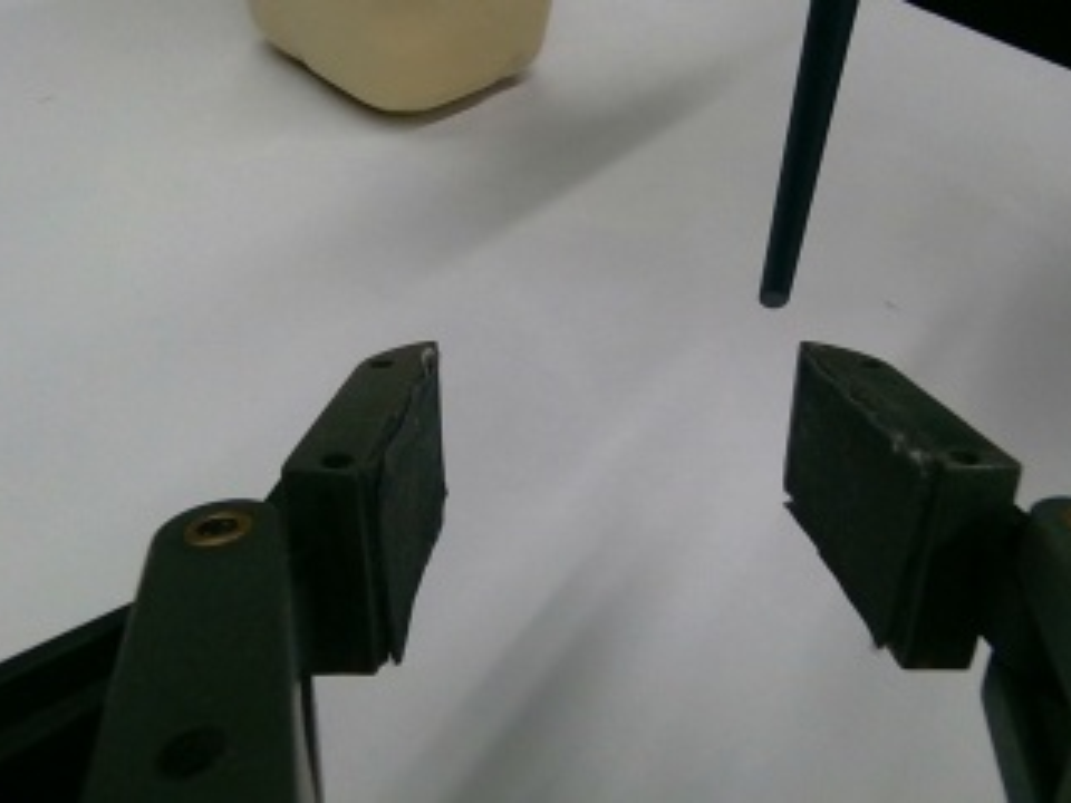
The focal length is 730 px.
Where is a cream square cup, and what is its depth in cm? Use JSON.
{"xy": [403, 45], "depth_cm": 21.5}
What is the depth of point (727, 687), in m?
0.140
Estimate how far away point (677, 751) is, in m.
0.131
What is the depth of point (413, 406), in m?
0.091
